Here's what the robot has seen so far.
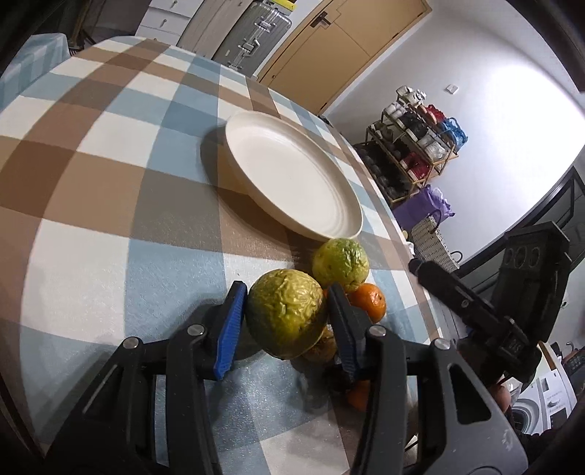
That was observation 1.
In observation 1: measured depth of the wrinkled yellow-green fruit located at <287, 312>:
97 mm.
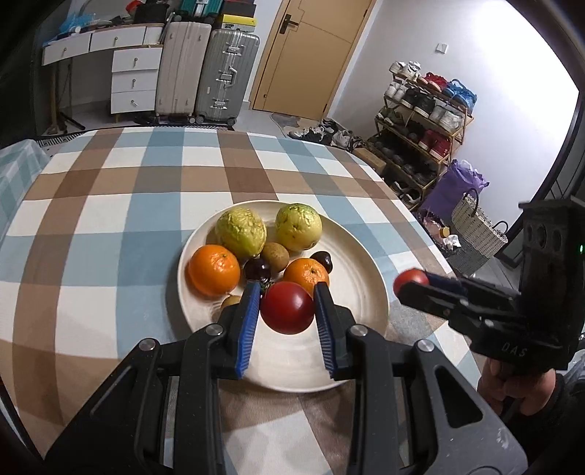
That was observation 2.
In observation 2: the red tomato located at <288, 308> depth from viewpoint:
110 mm.
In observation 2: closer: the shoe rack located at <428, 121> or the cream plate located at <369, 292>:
The cream plate.
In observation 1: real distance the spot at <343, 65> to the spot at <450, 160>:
1675 mm.
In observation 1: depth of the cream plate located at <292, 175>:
261 mm.
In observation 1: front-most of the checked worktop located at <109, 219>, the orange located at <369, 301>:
The checked worktop.
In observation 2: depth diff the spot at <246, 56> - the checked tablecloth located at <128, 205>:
1034 mm.
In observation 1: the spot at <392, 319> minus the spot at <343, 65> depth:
-1873 mm.
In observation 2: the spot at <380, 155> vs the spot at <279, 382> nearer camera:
The spot at <279, 382>.
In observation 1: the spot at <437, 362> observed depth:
52 mm.
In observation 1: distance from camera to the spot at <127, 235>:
109 mm.
